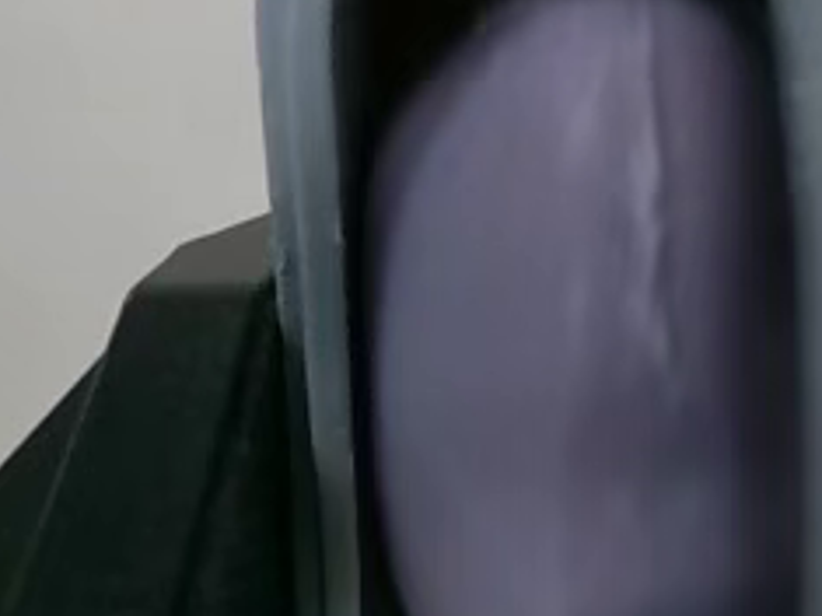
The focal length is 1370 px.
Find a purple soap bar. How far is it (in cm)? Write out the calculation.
Pixel: (582, 330)
Edge pixels: (377, 405), (793, 394)
Size in the image = √((793 - 377)² + (405 - 394)²) = 416 px
Real size ≈ 1.9 cm
Depth = focal length × real size / size in the image = 1370 × 1.9 / 416 = 6.3 cm
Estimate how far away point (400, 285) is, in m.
0.064
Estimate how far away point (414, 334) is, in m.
0.063
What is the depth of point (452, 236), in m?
0.062
